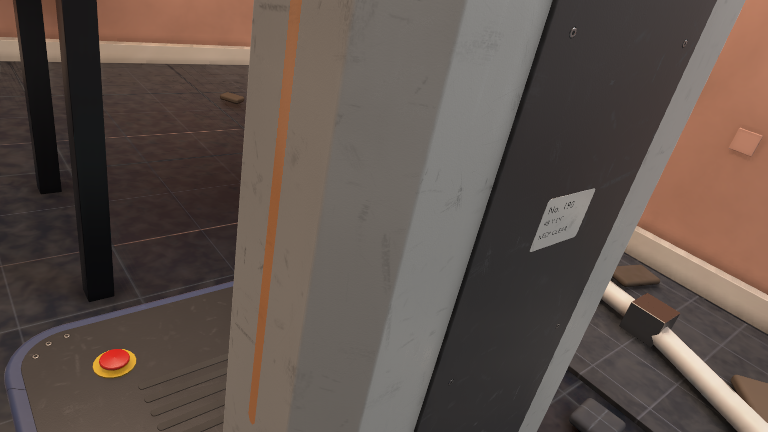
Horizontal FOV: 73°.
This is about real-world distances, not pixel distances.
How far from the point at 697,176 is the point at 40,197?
188.6 cm

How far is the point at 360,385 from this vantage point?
0.806 feet

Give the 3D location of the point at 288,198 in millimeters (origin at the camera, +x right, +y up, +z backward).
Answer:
(-41, 7, -224)

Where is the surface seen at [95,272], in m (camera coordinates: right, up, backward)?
(-0.586, -0.115, -1.063)

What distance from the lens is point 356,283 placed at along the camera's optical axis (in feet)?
0.720

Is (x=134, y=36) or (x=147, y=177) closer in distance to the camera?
(x=147, y=177)

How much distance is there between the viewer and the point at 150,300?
112.8cm

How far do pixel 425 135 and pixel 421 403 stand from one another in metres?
0.168

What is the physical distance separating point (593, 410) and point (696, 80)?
90.2 centimetres

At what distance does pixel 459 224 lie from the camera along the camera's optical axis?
0.226 metres

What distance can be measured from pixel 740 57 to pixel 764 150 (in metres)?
0.269

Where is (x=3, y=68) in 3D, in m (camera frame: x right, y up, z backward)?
(-1.572, 0.610, -2.162)

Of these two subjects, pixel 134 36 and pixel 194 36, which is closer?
pixel 134 36

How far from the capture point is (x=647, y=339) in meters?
1.297

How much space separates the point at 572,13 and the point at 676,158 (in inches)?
65.84

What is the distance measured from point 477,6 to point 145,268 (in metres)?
1.215

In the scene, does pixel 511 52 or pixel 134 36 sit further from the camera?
pixel 134 36

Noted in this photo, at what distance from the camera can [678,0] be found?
247 millimetres

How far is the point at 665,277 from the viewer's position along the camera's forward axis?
5.398 ft

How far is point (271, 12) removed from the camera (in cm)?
21.0

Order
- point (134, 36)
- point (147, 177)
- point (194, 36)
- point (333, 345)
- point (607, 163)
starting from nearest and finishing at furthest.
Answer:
1. point (333, 345)
2. point (607, 163)
3. point (147, 177)
4. point (134, 36)
5. point (194, 36)

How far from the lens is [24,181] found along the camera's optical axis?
144.3 cm

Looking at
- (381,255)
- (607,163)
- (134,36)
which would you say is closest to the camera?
(381,255)
